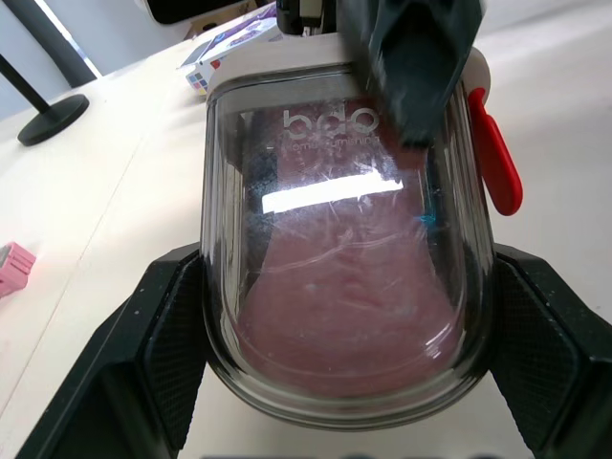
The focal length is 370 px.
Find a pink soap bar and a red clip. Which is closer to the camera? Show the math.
Pink soap bar: at (17, 260), depth ≈ 27.8 cm
Red clip: at (498, 169), depth ≈ 8.7 cm
Compare the depths: 8.7 < 27.8
Closer to the camera: red clip
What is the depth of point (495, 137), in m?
0.086
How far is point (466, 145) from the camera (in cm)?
7.9
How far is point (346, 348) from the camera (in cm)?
7.4
